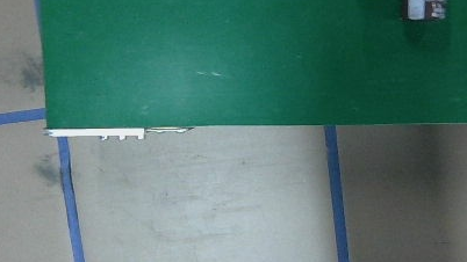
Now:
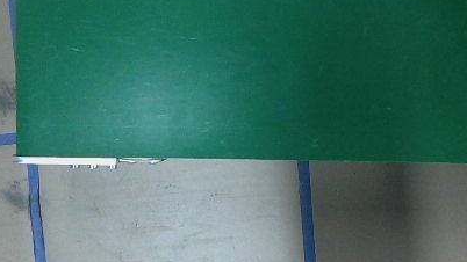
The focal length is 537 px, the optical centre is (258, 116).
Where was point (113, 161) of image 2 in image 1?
[141, 131]
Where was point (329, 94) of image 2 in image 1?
[354, 56]
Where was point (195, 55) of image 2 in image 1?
[217, 21]
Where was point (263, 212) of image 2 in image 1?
[291, 179]
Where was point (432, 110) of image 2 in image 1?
[462, 69]
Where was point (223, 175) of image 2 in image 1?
[250, 144]
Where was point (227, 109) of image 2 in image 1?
[251, 75]
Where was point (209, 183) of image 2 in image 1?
[236, 152]
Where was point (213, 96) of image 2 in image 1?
[237, 63]
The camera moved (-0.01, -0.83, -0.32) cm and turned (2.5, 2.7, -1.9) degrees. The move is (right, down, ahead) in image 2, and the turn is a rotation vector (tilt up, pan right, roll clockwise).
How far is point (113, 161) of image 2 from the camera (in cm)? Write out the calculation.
In image 1: (141, 131)
Lens distortion: small
With the camera's turn undone = (141, 131) rotated by (-2.5, -2.7, 1.9) degrees = (113, 150)
Disparity in y = 150 - 161 = -11 px
Pixels from centre = 150 - 116 = 34 px
Depth = (focal length · move down - pixels from centre · move ahead) / disparity = (537 · (-0.83) - 34 · (-0.32)) / (-11) = (-445.71 - (-10.88)) / (-11) = -434.83 / (-11) = 39.5 cm
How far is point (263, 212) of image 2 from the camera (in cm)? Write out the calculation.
In image 1: (291, 179)
Lens distortion: small
With the camera's turn undone = (291, 179) rotated by (-2.5, -2.7, 1.9) degrees = (263, 203)
Disparity in y = 203 - 212 = -9 px, too small to triangulate
Depth by eye ≈ 47.5 cm
